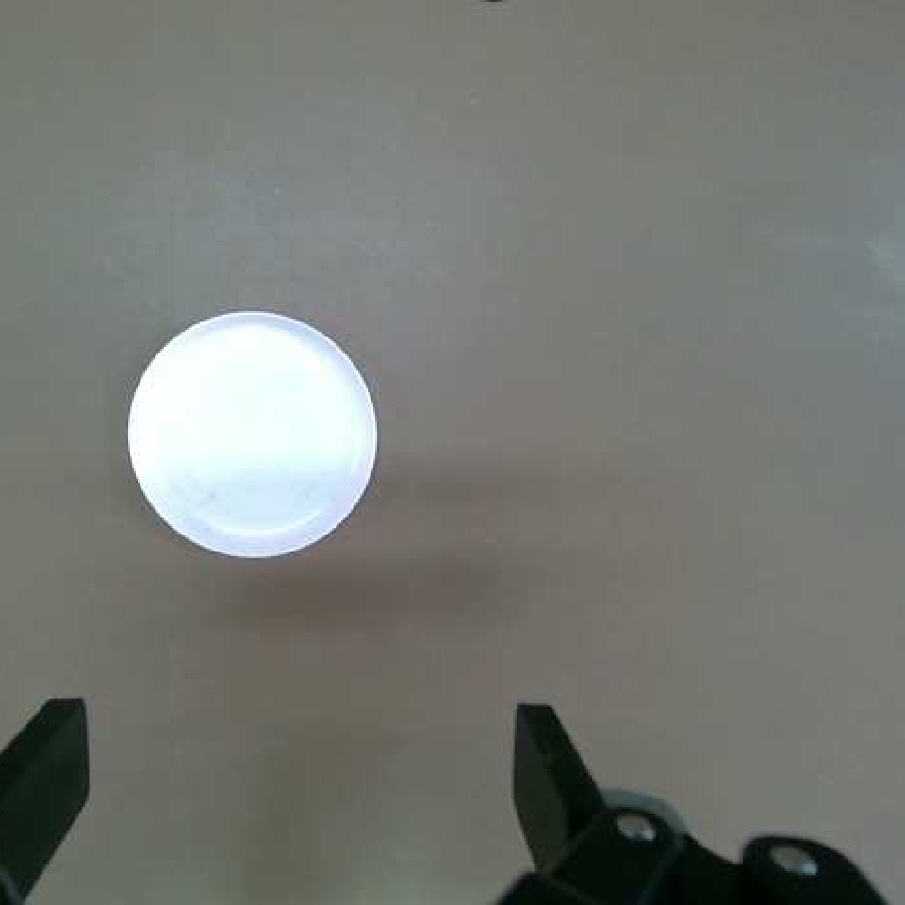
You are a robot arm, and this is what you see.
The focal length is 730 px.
object width the small white plate: 7.3 in
